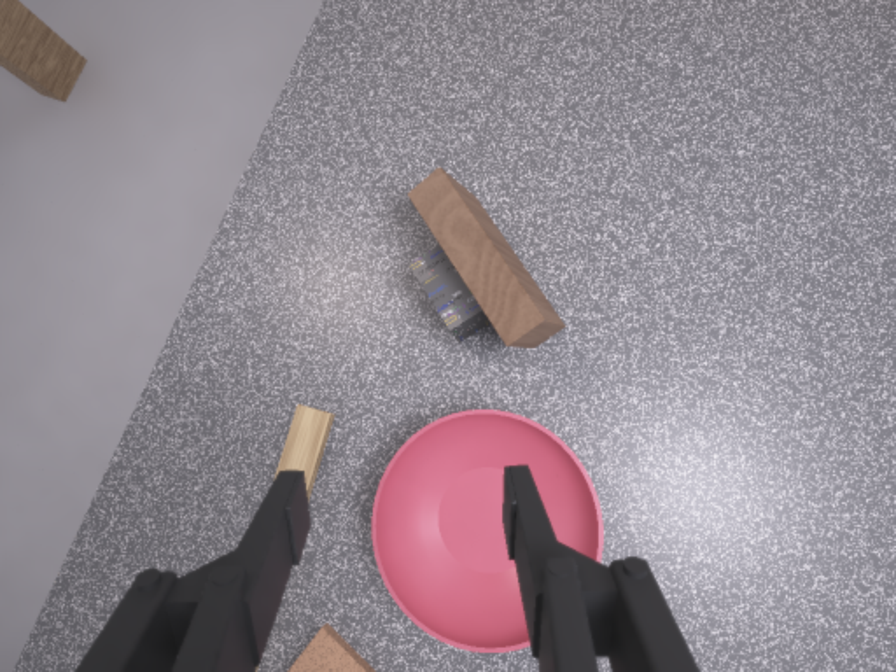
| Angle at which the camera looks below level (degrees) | 76 |
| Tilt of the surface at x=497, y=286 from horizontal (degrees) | 16 |
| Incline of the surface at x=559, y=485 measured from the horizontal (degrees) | 33 |
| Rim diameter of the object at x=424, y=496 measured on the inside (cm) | 15.6 |
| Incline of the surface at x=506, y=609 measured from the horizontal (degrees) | 34 |
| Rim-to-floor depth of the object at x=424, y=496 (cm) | 3.7 |
